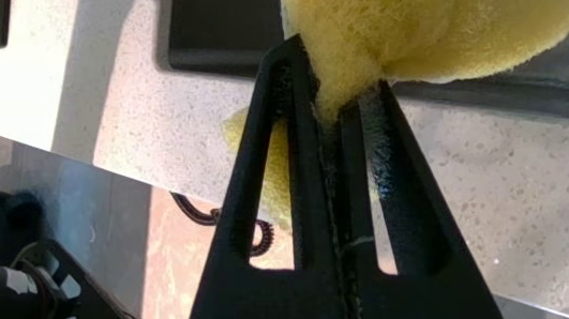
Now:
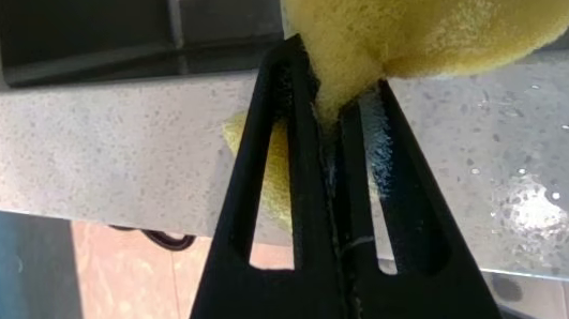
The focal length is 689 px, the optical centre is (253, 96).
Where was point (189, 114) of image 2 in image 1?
hidden
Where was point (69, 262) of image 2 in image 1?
[140, 243]
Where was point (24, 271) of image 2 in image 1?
[95, 242]
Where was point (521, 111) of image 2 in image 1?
out of view
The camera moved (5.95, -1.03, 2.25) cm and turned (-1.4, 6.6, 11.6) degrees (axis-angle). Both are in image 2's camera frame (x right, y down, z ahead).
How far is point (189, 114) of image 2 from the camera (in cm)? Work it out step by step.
Same point in image 1: hidden, so can't triangulate
Depth ≈ 44.1 cm
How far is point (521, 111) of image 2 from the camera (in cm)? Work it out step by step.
Same point in image 1: out of view, so can't triangulate
Depth ≈ 30.3 cm
